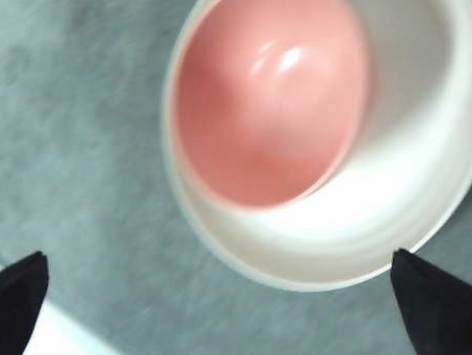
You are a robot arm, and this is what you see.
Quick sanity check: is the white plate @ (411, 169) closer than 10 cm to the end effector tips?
no
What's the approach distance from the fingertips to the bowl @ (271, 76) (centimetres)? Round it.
I'd say 19 cm.
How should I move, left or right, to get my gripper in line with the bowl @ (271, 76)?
From what I can see, right.
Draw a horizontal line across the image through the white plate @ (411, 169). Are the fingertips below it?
Yes.
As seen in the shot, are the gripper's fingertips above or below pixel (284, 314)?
In the shot, the gripper's fingertips are above pixel (284, 314).
